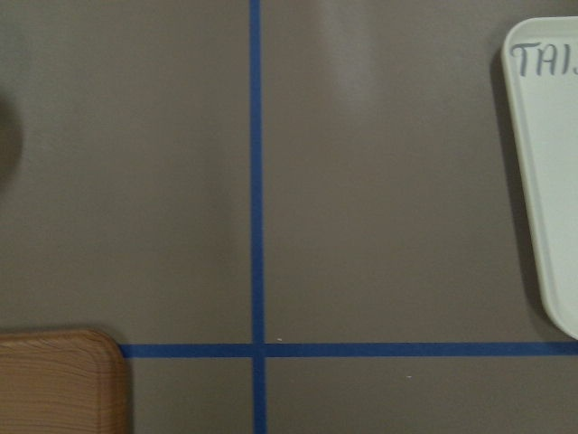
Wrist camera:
Estimate the real-world distance between the spot at pixel 19,44 and the spot at pixel 256,219.
27.6 centimeters
How far back from the lens is the spot at pixel 327,150?
35.1 centimeters
How far away from the viewer does the spot at pixel 97,216 sit?
34.8 centimeters
how far apart the spot at pixel 166,343 and the spot at pixel 559,45
40.8 centimeters
is the spot at pixel 19,44 further away than 20 centimeters from cam
Answer yes or no.
yes
For this image, determine the depth of the spot at pixel 166,343.
32.6 centimeters
How far into the scene is the spot at pixel 111,101, counting from the camera?
36.8 centimeters
